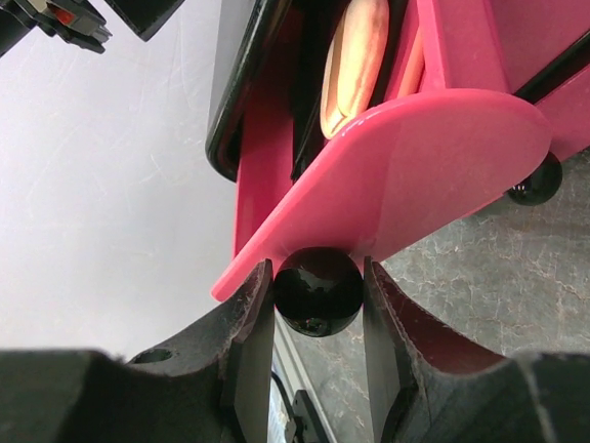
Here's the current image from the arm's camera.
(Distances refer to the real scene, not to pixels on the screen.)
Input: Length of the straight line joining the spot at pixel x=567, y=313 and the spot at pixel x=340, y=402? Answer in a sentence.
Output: The distance from the spot at pixel x=567, y=313 to the spot at pixel x=340, y=402 is 10.7 in.
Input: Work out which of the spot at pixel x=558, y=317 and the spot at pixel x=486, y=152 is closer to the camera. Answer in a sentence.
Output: Of the spot at pixel x=558, y=317 and the spot at pixel x=486, y=152, the one in front from the camera's view is the spot at pixel x=486, y=152.
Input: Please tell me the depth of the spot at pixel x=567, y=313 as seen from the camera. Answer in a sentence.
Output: The camera sees the spot at pixel x=567, y=313 at a depth of 8.7 in.
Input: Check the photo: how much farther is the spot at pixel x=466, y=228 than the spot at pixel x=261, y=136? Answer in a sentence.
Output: In this image, the spot at pixel x=466, y=228 is behind the spot at pixel x=261, y=136 by roughly 2.1 in.
